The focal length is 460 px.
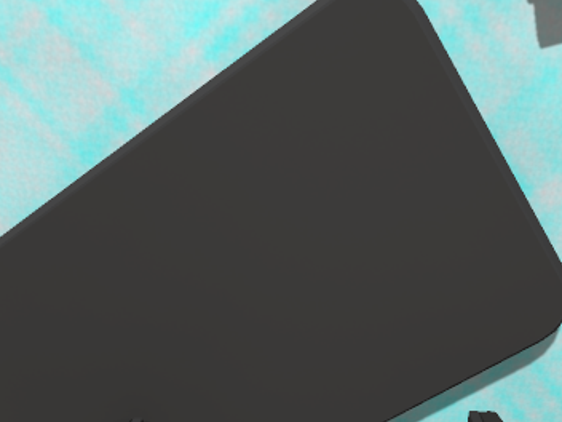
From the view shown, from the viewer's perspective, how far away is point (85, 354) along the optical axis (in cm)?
10.0

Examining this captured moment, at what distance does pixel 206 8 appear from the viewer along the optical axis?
0.089 metres

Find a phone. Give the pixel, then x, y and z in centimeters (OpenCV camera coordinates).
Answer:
(221, 291), at (-1.1, 1.6, 9.1)

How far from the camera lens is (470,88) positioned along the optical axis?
8.3cm

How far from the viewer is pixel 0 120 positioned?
0.100 m
